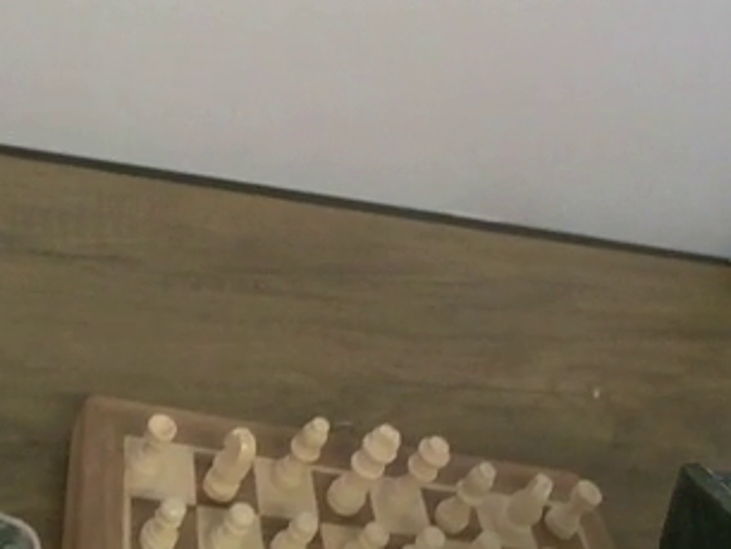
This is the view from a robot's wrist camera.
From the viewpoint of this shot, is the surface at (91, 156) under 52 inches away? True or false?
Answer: True
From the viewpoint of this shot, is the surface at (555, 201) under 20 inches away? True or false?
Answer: False
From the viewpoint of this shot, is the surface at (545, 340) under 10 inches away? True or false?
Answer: False
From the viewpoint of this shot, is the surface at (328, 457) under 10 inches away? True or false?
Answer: False
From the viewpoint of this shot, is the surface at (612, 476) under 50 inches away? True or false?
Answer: True
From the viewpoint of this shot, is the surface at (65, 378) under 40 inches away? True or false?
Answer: True
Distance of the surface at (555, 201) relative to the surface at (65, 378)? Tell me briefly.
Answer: Estimated: 19.6 inches.
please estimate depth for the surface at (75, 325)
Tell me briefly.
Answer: Somewhere near 19.9 inches.
